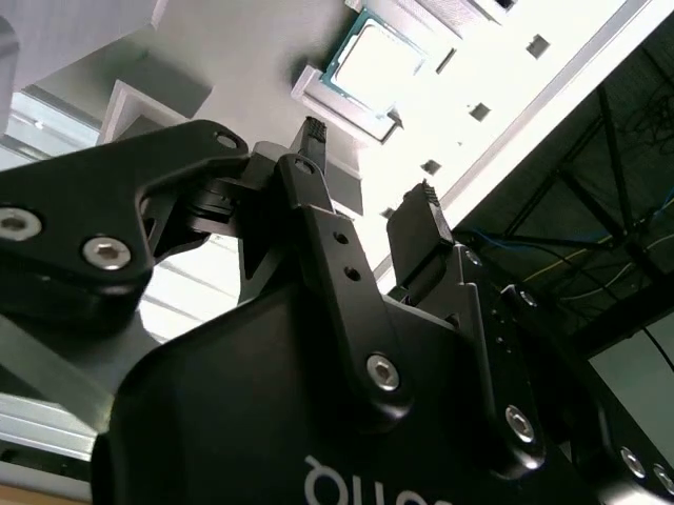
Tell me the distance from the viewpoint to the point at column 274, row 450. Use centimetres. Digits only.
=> 5.7
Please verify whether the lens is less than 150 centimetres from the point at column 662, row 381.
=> yes
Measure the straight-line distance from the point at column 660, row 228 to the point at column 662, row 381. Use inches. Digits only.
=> 20.3
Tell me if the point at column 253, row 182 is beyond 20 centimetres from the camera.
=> no
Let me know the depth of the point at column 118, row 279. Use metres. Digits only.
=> 0.063
